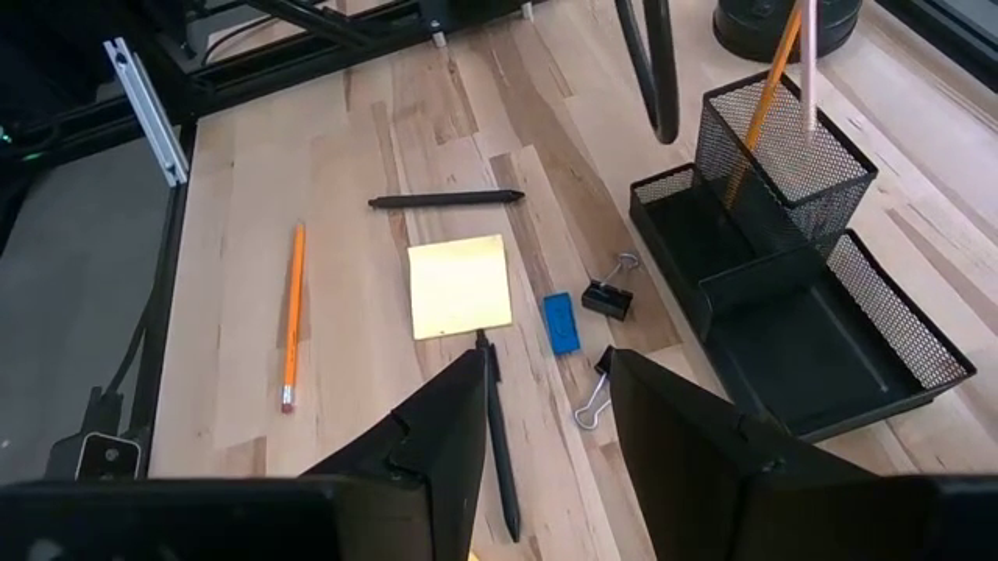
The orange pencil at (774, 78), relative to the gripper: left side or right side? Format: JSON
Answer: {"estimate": "right"}
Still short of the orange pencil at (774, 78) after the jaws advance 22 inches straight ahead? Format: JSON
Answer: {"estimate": false}
